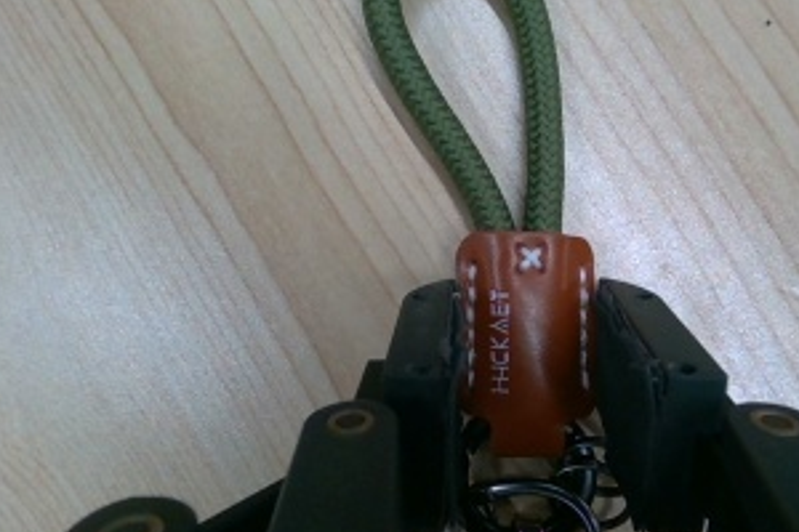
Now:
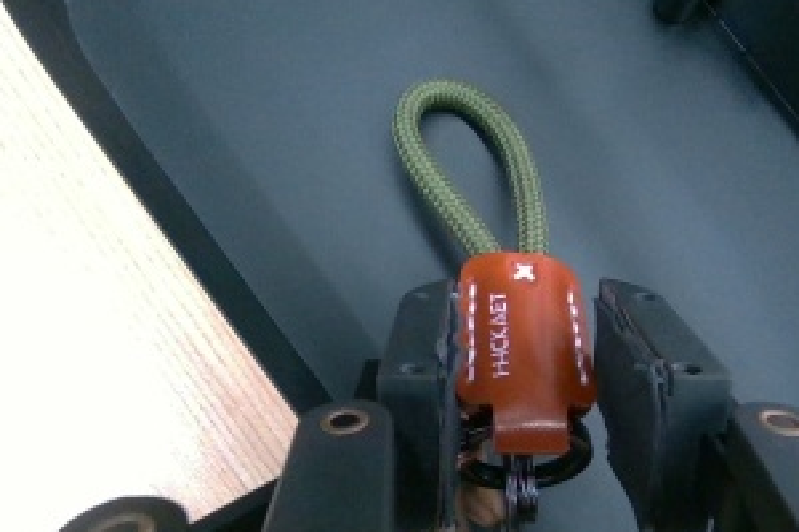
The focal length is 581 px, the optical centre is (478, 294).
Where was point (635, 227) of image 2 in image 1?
out of view
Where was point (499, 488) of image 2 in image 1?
moved
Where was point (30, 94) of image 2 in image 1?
out of view
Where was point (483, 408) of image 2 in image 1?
moved
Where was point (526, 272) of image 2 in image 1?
moved
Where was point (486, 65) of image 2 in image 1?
out of view
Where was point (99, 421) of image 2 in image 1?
out of view
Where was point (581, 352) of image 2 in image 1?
on the gripper
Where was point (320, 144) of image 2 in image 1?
out of view
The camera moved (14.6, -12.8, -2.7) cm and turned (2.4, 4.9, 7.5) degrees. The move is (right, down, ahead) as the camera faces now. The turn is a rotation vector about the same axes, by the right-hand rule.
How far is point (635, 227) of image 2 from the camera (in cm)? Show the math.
Same point in image 1: out of view, so can't triangulate
Depth by eye ≈ 15.9 cm
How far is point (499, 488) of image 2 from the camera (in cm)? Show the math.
Same point in image 1: it moved, so can't triangulate
Depth by eye ≈ 9.5 cm
